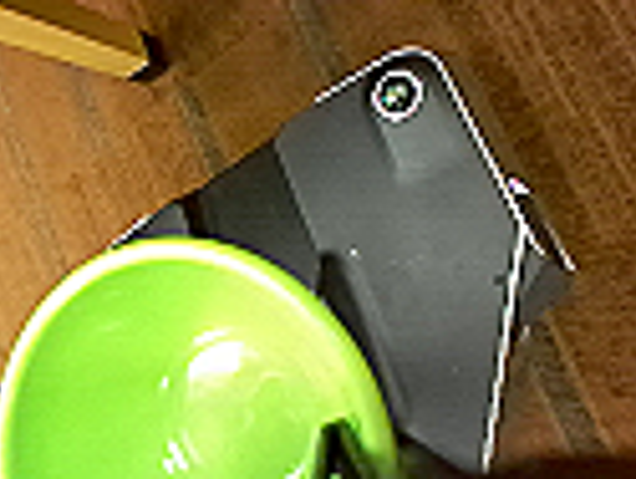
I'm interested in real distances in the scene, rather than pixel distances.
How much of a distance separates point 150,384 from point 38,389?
1.38 inches

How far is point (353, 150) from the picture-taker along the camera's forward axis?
0.534m

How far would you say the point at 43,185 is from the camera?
1261 mm

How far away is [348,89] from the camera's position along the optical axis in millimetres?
535

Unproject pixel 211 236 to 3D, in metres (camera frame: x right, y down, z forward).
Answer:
(-0.161, -0.004, 0.686)

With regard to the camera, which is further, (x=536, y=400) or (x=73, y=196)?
(x=73, y=196)

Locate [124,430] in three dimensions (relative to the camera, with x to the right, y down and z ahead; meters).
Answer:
(-0.066, 0.065, 0.154)

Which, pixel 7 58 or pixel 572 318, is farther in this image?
pixel 7 58

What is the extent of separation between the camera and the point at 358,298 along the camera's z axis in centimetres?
55.1

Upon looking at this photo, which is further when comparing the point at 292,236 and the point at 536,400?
the point at 536,400

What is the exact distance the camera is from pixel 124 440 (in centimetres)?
15.3

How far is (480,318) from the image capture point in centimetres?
48.8

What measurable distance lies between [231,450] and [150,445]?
1.11 inches

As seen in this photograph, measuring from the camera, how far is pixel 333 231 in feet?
1.840

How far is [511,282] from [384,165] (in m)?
0.180

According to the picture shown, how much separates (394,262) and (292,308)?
406mm

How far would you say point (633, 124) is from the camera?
677 millimetres

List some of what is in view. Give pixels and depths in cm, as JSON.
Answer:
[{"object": "green bowl", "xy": [185, 384], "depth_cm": 16.4}]
